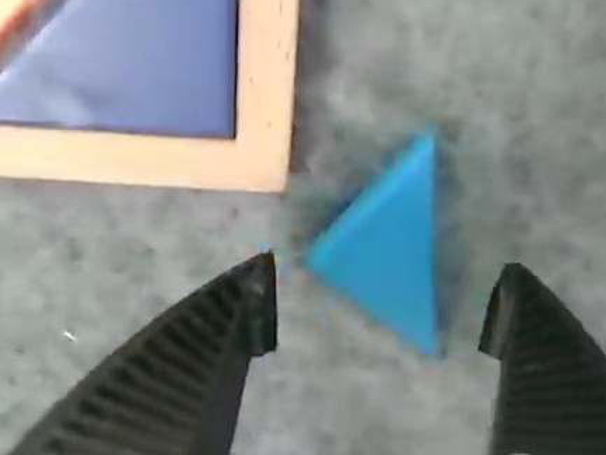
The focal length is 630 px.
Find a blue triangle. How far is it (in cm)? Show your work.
Position in the image: (386, 251)
Opposite edges: (312, 244), (435, 240)
Apparent span = sqrt((435 - 312)^2 + (244 - 240)^2) = 123 px
Actual span: about 2.4 cm
Distance = focal length * actual span / apparent span = 630 * 2.4 / 123 = 12.3 cm
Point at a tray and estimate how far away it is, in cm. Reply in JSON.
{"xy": [268, 7], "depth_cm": 10.5}
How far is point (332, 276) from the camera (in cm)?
12.4
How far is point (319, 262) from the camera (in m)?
0.123
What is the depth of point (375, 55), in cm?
11.7
